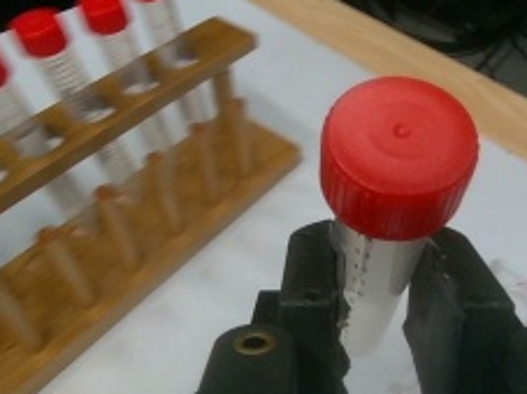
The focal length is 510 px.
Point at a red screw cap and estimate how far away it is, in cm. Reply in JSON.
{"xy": [35, 26], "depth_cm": 20.8}
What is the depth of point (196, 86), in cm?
29.8
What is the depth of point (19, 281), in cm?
26.7
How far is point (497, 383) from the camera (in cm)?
7.6
